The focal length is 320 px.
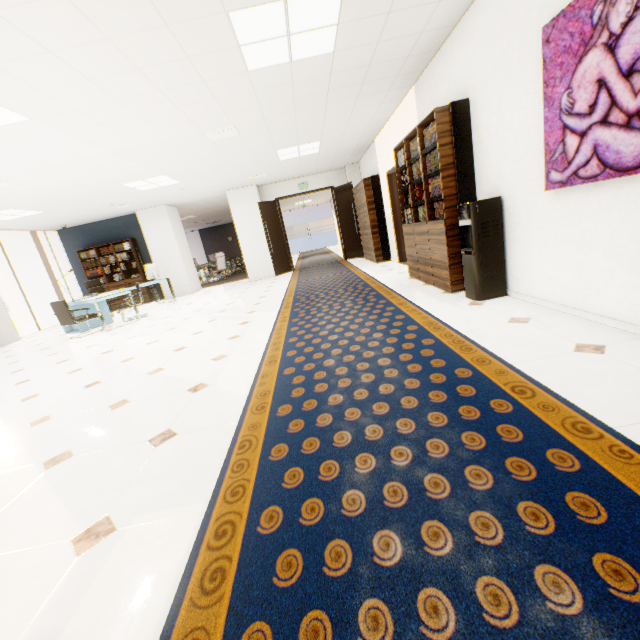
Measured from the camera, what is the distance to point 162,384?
3229mm

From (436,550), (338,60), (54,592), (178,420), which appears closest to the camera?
(436,550)

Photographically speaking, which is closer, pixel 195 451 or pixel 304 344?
pixel 195 451

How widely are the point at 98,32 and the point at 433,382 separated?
12.3 ft

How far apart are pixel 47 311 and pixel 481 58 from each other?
309 ft

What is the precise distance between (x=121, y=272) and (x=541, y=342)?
12093 millimetres

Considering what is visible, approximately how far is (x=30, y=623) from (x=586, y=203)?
3880 mm

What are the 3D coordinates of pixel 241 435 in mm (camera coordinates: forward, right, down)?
(2033, -499, 734)

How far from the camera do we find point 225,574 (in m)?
1.18

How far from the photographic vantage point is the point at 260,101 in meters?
4.43

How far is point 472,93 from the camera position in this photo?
11.7 ft

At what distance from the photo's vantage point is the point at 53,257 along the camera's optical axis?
1107 centimetres

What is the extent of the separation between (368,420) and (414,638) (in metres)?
1.06

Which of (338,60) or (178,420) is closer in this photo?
(178,420)

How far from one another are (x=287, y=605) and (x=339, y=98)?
19.1ft

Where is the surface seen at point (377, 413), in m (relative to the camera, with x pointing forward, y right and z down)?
(1.96, 0.35, 0.57)

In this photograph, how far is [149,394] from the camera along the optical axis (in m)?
3.04

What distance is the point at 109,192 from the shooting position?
7.48 m

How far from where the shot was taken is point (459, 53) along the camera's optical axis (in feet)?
12.0

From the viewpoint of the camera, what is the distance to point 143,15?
250cm

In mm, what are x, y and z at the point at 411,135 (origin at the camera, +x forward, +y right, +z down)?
(4652, 1330, -2682)

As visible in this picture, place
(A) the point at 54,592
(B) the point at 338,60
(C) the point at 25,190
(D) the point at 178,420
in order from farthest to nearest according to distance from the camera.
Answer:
(C) the point at 25,190
(B) the point at 338,60
(D) the point at 178,420
(A) the point at 54,592

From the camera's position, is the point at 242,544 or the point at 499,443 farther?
the point at 499,443
